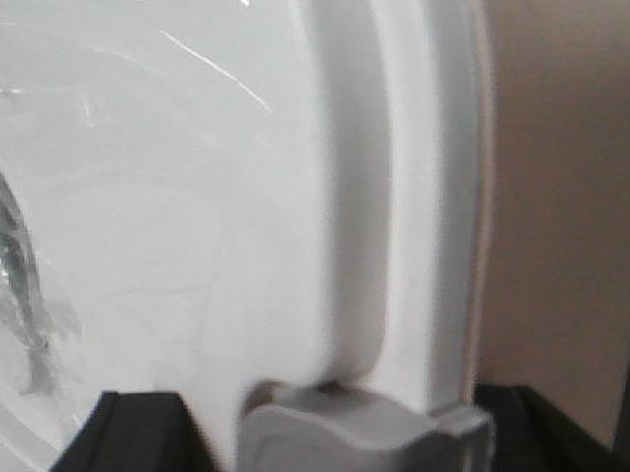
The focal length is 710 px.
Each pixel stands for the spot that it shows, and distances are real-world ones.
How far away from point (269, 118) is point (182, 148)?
0.79 inches

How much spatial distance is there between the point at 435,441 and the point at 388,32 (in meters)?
0.047

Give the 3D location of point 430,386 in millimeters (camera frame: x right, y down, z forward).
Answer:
(14, 18, 86)

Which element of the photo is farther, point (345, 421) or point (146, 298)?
point (146, 298)

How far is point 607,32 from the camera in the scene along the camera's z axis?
94 mm

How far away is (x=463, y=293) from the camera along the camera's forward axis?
0.086m

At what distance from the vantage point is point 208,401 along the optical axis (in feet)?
0.351

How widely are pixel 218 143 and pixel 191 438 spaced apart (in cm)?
4.6

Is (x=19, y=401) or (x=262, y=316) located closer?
(x=262, y=316)

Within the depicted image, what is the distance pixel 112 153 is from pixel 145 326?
29 millimetres

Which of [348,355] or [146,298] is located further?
[146,298]

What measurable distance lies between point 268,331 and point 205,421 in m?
0.024

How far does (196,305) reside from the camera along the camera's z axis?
0.107 metres

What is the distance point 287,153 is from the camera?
0.084m

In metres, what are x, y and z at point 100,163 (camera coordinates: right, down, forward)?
(-0.034, -0.011, 0.113)

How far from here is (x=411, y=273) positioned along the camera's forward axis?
0.279ft

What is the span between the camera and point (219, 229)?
99 mm

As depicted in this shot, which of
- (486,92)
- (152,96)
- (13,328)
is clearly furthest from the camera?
(13,328)

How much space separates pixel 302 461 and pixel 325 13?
52mm

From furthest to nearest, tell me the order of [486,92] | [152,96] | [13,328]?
[13,328] → [152,96] → [486,92]

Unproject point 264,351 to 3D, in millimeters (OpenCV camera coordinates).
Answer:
(-7, 15, 94)

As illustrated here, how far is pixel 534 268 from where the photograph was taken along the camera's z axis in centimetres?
9.5

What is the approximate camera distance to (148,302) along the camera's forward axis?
111 millimetres
